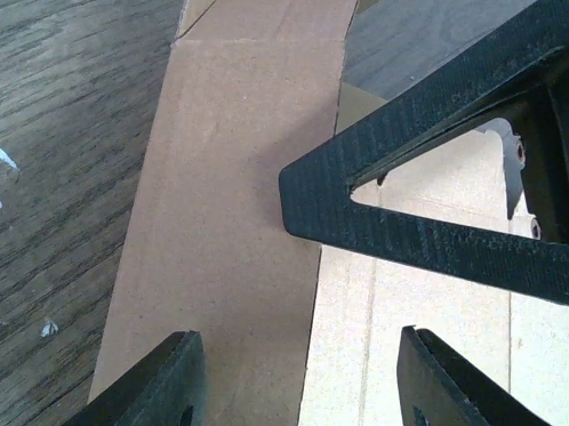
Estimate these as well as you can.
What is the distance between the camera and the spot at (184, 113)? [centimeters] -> 11.3 centimeters
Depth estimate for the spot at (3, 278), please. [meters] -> 0.158 meters
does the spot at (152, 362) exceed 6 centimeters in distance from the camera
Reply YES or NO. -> YES
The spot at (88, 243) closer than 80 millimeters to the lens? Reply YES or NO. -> NO
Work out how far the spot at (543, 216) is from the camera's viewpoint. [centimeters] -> 10.2 centimeters
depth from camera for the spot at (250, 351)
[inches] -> 3.8 inches
